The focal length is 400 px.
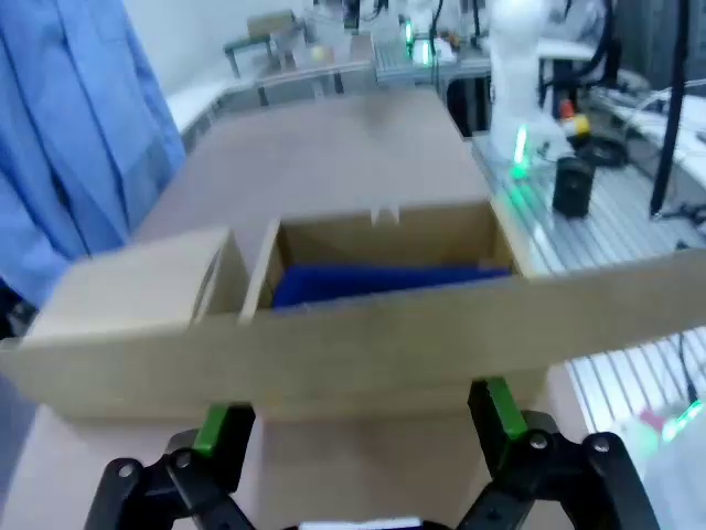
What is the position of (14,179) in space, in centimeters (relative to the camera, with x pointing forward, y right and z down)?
(42.5, -49.5, -13.4)

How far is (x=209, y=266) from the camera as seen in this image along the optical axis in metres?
0.35

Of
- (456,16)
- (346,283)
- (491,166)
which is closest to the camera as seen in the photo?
(346,283)

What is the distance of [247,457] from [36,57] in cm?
63.2

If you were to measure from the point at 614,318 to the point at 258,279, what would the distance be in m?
0.28

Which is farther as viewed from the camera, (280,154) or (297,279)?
(280,154)

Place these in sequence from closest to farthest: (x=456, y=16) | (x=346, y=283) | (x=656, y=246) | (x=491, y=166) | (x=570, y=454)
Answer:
1. (x=570, y=454)
2. (x=346, y=283)
3. (x=656, y=246)
4. (x=491, y=166)
5. (x=456, y=16)

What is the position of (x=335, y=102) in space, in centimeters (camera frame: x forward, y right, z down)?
(94.0, -4.3, -42.1)

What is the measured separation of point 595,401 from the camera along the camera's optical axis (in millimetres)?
418

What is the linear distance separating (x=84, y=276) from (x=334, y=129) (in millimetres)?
570

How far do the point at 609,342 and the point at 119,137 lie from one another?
0.74m

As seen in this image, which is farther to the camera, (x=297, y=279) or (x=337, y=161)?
(x=337, y=161)

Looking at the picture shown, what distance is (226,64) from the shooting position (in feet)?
6.38

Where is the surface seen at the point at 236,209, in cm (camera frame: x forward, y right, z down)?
(60.9, -18.4, -9.7)

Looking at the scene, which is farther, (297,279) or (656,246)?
(656,246)

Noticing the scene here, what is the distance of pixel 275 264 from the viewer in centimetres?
36.8

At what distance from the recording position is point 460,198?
1.784 ft

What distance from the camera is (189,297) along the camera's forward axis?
332 mm

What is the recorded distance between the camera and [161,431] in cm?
32.9

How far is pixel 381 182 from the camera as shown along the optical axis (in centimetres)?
60.3

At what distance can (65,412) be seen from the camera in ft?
1.14

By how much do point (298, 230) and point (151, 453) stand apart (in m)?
0.27

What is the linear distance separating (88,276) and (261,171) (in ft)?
1.26
